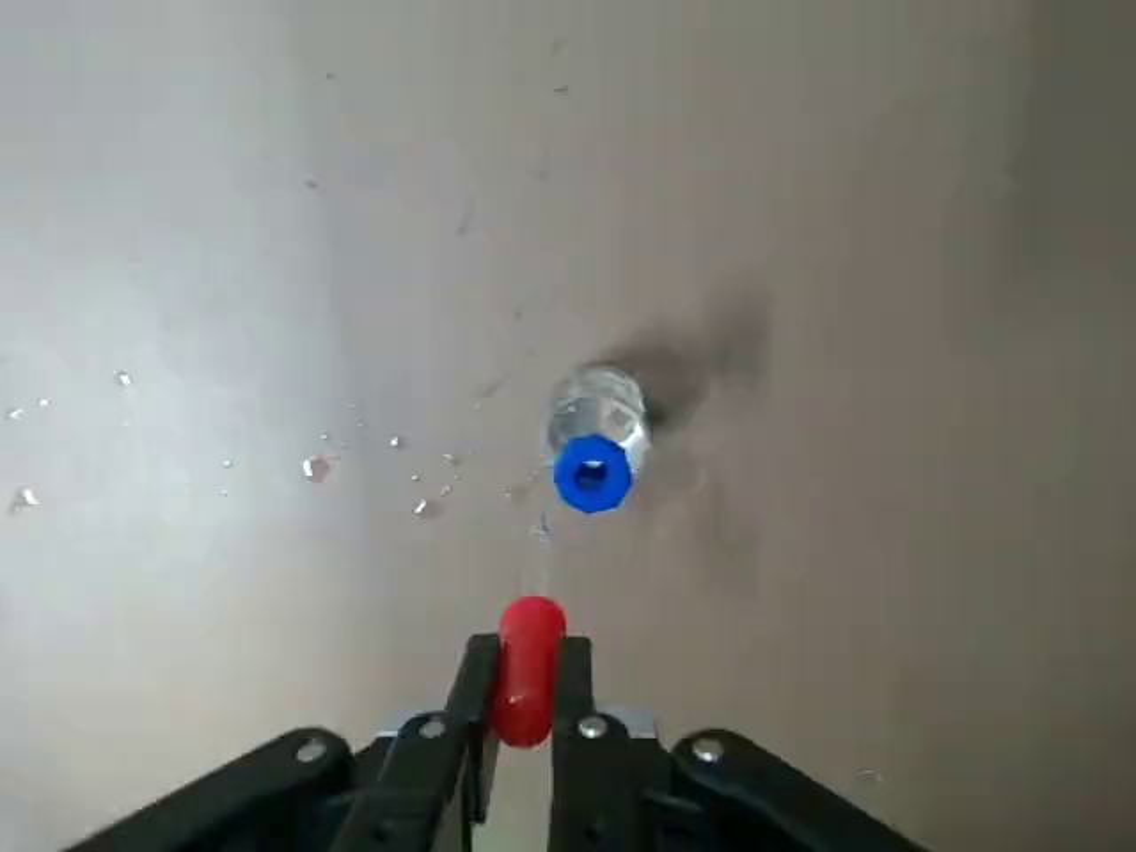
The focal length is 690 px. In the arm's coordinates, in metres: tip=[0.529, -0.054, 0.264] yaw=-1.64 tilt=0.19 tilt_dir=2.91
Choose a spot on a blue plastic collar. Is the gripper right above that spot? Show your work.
Blue plastic collar: at (599, 442)
Going straight down, the gripper lands at: (563, 440)
Gap right in the image ~ 0.017 m
Gap up in the image ~ 0.000 m
Image right, in the arm's axes = (cos(yaw), sin(yaw)) = (cos(-1.64), sin(-1.64)) = (-0.069, -0.998)
Image up, in the arm's axes = (-sin(yaw), cos(yaw)) = (0.998, -0.069)
Move = gap right * image right + gap up * image up = 0.017 * (-0.069, -0.998) + 0.000 * (0.998, -0.069) = (-0.001, -0.017) m
New position = tip + move = (0.529, -0.054) + (-0.001, -0.017) = (0.528, -0.071) m
Length of the move = sqrt((-0.001)**2 + (-0.017)**2) = 0.017 m
Lined up (within 0.02 m)? 0.017 < 0.02, so yes
